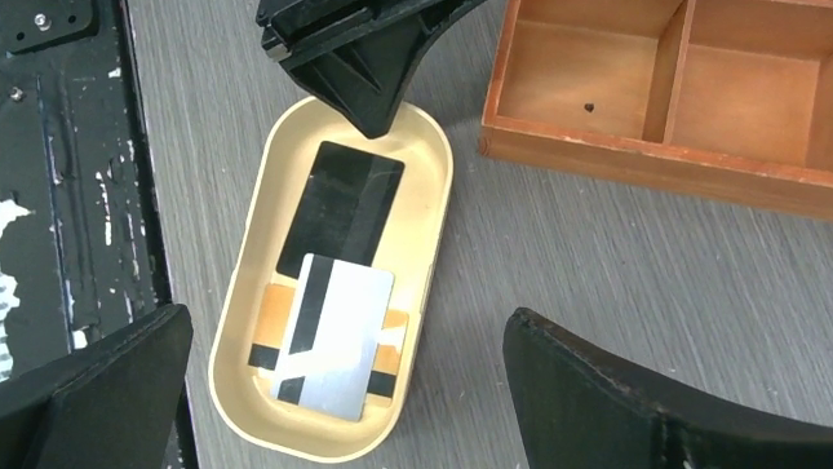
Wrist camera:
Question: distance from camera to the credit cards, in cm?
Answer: The camera sees the credit cards at a depth of 31.7 cm.

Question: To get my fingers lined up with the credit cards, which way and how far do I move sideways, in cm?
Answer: The horizontal offset in the image from the tool tip to the credit cards is 0.6 cm to the left.

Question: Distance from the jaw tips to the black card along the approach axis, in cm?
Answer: Along where the gripper points, the separation between its tips and the black card is 15.3 cm.

